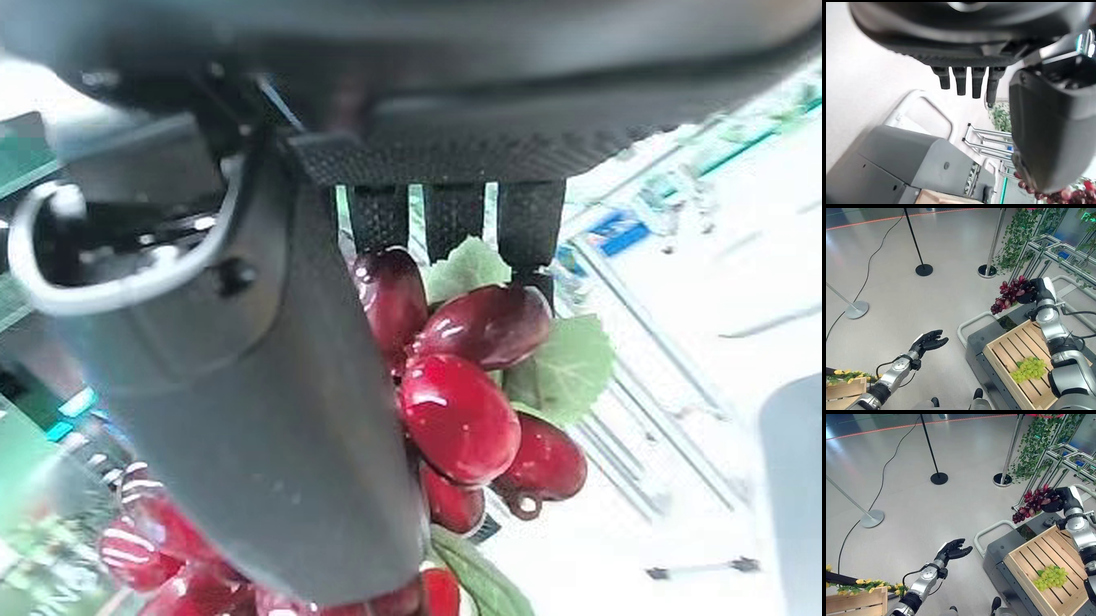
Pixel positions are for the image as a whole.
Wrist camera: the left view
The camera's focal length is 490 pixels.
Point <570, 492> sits 4 in from the camera.
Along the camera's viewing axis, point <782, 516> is 17 in out.
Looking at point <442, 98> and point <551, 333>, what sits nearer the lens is point <442, 98>.
